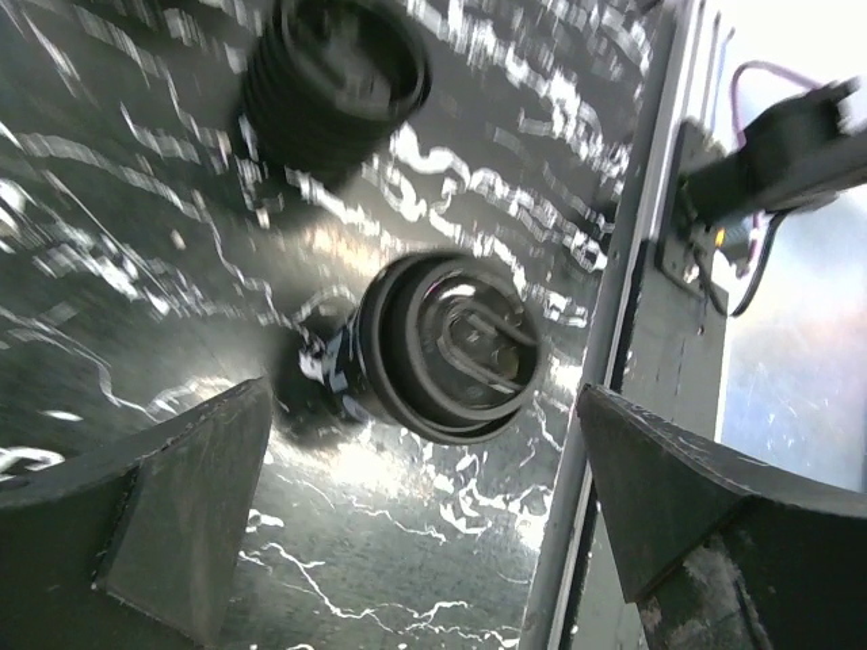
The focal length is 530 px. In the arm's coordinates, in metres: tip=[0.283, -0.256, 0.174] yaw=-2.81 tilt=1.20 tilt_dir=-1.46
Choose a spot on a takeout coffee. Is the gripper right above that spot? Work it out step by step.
Takeout coffee: at (454, 345)
Spot straight below the gripper: (281, 436)
Offset right in the picture ≈ 0.043 m
Offset up in the picture ≈ 0.033 m
Picture right, in the arm's axes = (cos(yaw), sin(yaw)) = (cos(-2.81), sin(-2.81)) = (-0.946, -0.326)
Picture up, in the arm's axes = (-sin(yaw), cos(yaw)) = (0.326, -0.946)
Move = offset right × picture right + offset up × picture up = 0.043 × (-0.946, -0.326) + 0.033 × (0.326, -0.946) = (-0.030, -0.045) m
Target = tip + move = (0.283, -0.256) + (-0.030, -0.045) = (0.253, -0.301) m
Length of the move = √((-0.030)² + (-0.045)²) = 0.054 m
Lined up (within 0.02 m)? 0.054 ≥ 0.02, so no
